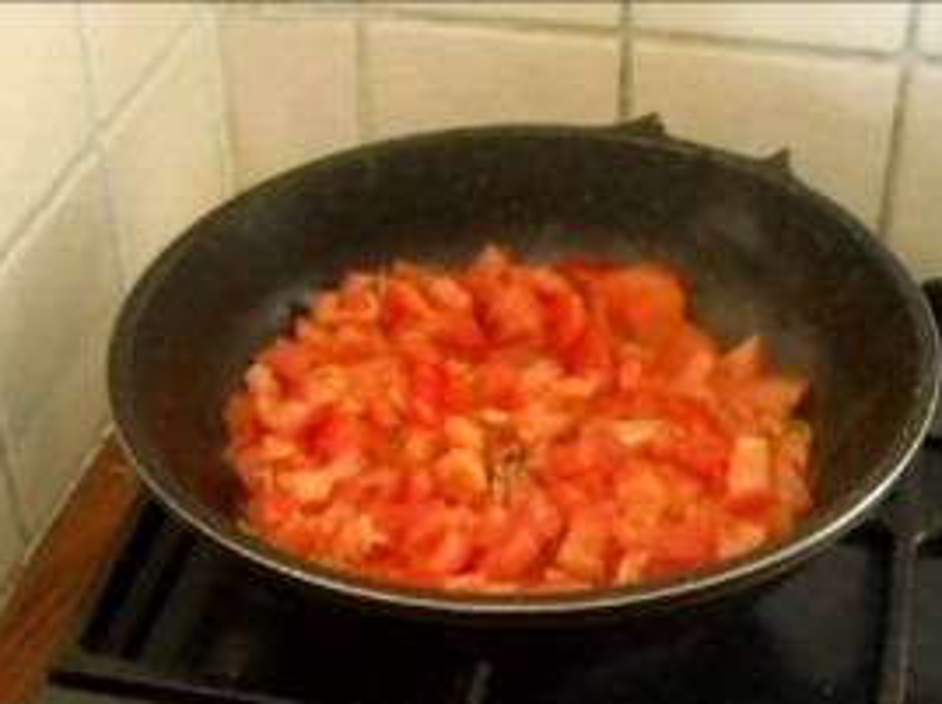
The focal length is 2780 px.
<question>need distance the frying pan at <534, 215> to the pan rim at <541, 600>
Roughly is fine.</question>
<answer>I'd say 25 cm.</answer>
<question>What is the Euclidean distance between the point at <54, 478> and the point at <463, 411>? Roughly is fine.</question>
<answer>About 16 cm, straight-line.</answer>
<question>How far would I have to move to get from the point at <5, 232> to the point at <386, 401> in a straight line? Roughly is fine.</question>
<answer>The distance is about 15 cm.</answer>
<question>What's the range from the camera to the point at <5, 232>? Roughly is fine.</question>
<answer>Estimated at 99 cm.</answer>
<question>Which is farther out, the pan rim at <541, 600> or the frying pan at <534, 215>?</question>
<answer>the frying pan</answer>
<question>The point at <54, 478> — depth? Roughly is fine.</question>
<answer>Roughly 107 cm.</answer>
